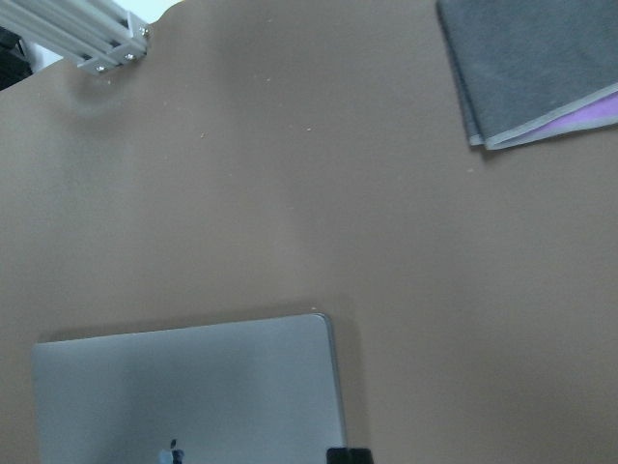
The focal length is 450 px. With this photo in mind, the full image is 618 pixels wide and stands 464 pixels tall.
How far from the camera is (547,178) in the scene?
301 millimetres

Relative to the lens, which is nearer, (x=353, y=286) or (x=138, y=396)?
(x=353, y=286)

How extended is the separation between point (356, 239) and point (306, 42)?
0.17 metres

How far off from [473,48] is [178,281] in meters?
0.30

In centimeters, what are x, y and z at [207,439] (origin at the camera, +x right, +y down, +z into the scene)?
(-8.5, 17.1, 36.6)

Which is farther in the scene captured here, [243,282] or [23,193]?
[23,193]

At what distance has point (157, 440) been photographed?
382 mm

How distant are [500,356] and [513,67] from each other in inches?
7.77

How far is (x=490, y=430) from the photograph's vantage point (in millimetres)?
305

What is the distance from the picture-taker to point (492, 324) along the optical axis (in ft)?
1.01

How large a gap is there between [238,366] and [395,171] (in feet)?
0.65

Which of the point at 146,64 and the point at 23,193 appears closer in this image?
the point at 146,64

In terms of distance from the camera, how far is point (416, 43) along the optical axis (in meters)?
0.34

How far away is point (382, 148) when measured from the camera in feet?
1.11

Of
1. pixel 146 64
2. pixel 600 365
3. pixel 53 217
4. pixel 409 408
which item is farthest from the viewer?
pixel 53 217

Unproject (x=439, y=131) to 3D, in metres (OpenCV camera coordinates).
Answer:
(0.095, -0.072, 0.326)

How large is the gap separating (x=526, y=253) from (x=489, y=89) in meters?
0.12

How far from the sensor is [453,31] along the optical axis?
0.32m

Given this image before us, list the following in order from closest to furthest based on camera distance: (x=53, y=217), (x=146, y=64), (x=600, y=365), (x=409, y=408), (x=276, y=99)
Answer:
(x=600, y=365), (x=409, y=408), (x=276, y=99), (x=146, y=64), (x=53, y=217)

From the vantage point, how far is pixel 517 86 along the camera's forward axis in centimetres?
30.2

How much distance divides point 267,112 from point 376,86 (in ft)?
0.30

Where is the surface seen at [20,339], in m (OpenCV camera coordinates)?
(-0.294, 0.111, 0.451)

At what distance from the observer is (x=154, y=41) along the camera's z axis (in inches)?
16.31
